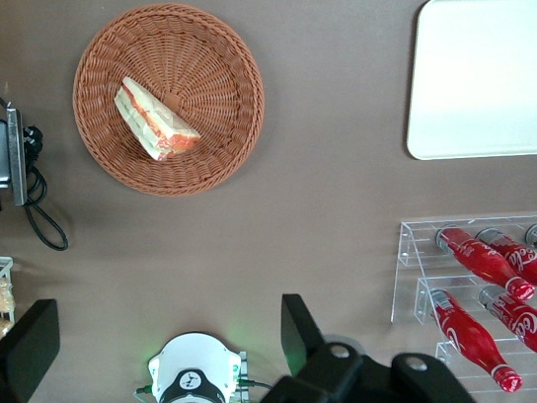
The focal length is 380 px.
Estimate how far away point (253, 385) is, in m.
0.795
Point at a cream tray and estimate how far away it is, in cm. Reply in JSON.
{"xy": [478, 77], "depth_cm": 63.6}
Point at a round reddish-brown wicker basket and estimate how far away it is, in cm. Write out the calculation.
Position in the image: (212, 47)
Edge pixels: (168, 3), (168, 196)
Size in pixels = 196 - 3 = 193 px
Real size ~ 29.2 cm
Distance = focal length * real size / size in pixels = 380 * 29.2 / 193 = 57.5 cm
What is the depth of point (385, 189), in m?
0.690
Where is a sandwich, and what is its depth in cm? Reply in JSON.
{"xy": [154, 120], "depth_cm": 53.9}
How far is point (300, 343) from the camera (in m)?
0.124
